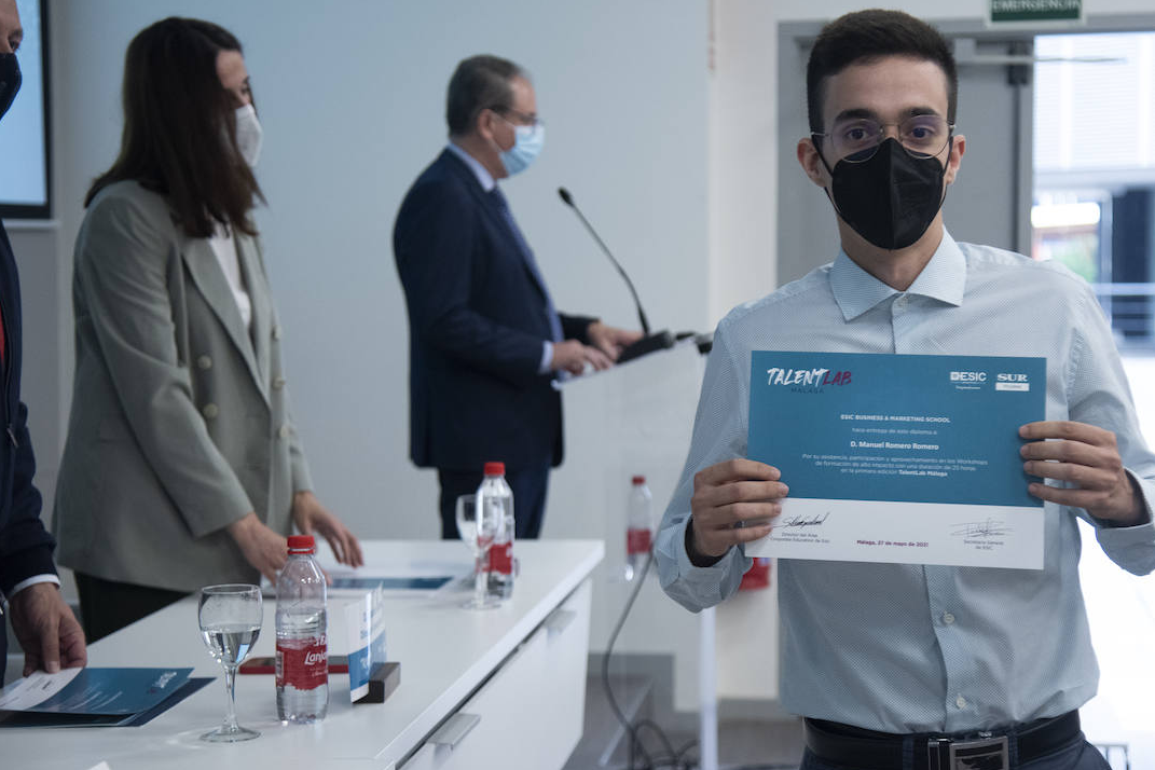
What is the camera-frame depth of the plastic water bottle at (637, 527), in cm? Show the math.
Edges: (639, 474), (635, 578)
Actual size across the line of sight ~ 26.4 cm
Apparent size = sqrt((639 - 635)**2 + (578 - 474)**2) = 104 px
Focal length ~ 1140 px
Depth = focal length * actual size / apparent size = 1140 * 26.4 / 104 = 289.4 cm
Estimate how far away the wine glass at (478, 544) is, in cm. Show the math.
Edges: (469, 495), (490, 605)
Actual size across the line of sight ~ 20.6 cm
Apparent size = sqrt((490 - 469)**2 + (605 - 495)**2) = 112 px
Depth = focal length * actual size / apparent size = 1140 * 20.6 / 112 = 209.7 cm
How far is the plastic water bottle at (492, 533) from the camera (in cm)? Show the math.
Edges: (495, 462), (495, 605)
Actual size across the line of sight ~ 26.4 cm
Apparent size = 605 - 462 = 143 px
Depth = focal length * actual size / apparent size = 1140 * 26.4 / 143 = 210.5 cm
